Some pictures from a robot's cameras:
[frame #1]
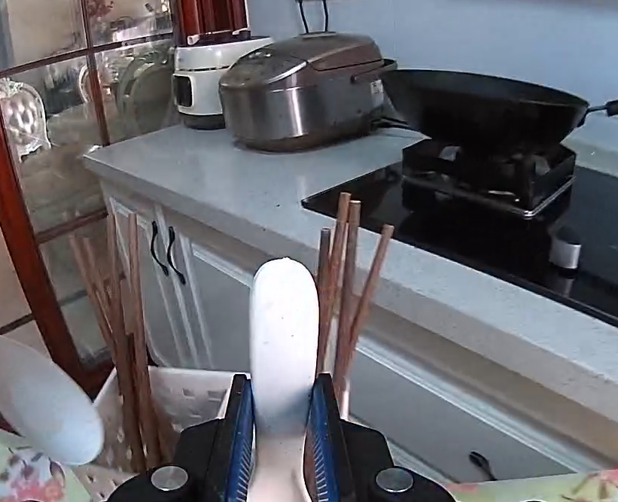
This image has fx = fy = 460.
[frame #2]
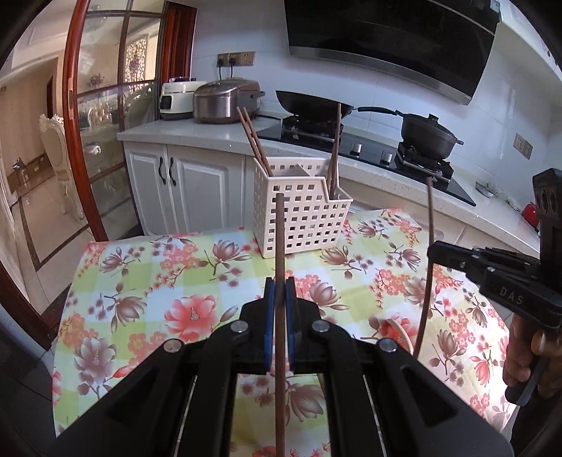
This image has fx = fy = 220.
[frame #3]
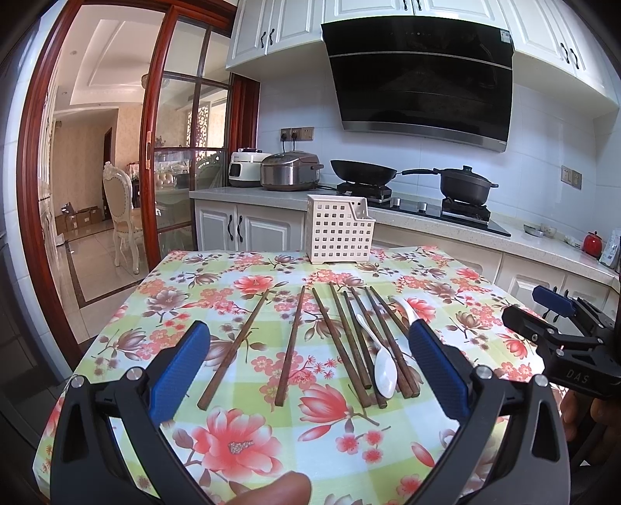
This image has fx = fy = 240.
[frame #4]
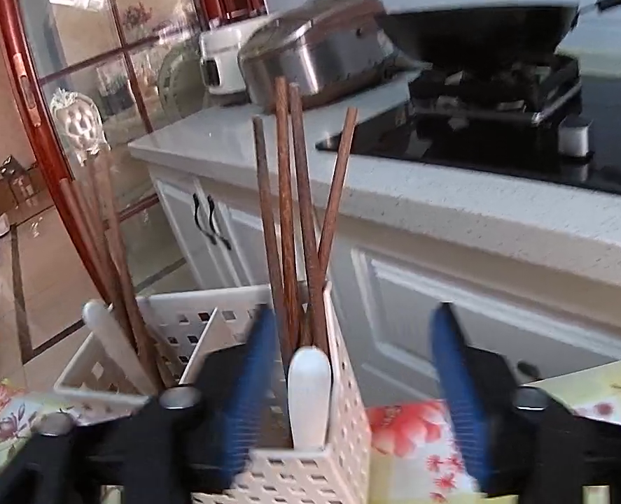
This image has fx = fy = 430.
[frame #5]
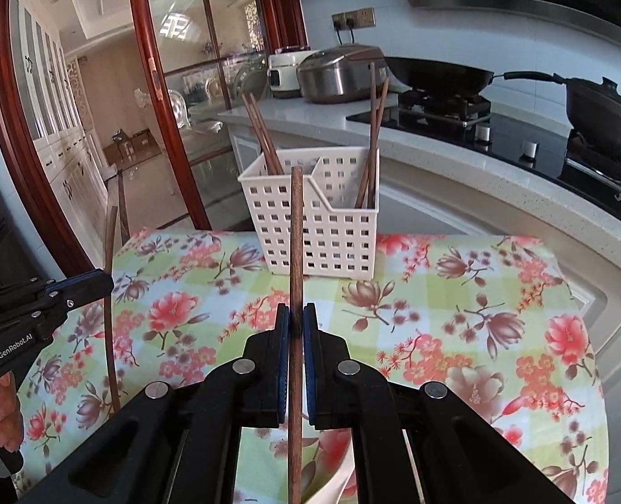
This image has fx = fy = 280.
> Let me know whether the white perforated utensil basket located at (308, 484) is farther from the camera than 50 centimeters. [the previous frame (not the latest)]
no
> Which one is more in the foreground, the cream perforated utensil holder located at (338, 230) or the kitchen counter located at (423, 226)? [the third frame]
the cream perforated utensil holder
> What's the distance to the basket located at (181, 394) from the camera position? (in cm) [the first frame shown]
27.1 centimeters
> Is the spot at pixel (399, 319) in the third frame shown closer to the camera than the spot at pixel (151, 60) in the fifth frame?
yes
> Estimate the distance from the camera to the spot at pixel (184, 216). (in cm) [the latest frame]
209.9 centimeters
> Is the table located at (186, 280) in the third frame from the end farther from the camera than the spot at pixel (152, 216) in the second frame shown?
no
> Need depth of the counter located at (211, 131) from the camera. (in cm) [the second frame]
71.3 centimeters
